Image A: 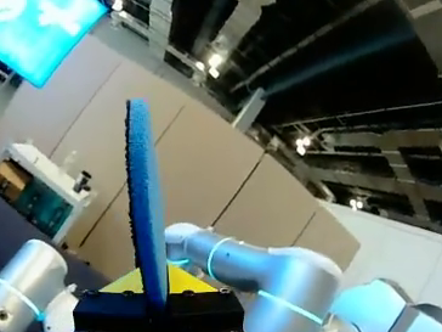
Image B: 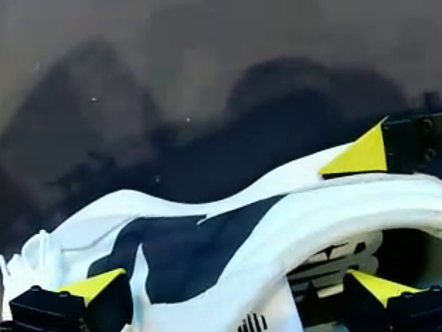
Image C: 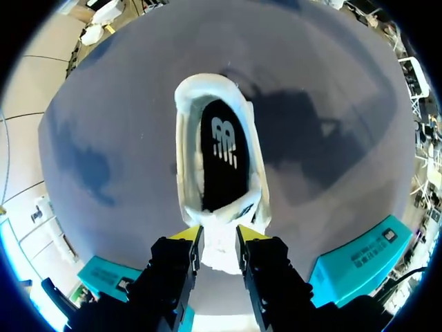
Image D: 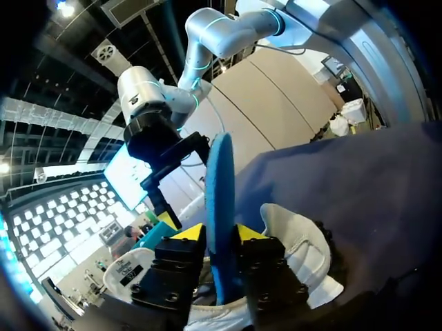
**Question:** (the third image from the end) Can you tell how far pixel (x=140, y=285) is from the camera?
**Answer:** 0.11 metres

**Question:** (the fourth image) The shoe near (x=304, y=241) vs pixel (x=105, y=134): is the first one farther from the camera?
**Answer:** no

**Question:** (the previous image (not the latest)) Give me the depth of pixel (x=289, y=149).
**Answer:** 0.20 metres

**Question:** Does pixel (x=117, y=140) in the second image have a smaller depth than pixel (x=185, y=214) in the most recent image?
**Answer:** yes

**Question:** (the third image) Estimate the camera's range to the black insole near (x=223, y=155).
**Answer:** 0.17 metres

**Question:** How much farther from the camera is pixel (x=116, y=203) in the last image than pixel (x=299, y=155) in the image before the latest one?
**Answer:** 5.34 metres

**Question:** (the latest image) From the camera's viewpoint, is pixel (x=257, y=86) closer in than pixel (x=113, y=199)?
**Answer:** yes

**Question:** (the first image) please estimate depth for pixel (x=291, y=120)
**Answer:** 7.04 metres

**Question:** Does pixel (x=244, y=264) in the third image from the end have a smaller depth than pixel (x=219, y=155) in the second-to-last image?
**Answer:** yes

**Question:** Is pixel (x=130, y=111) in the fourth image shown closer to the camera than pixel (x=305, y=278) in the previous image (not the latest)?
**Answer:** yes

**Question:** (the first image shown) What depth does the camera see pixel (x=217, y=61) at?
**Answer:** 6.98 metres

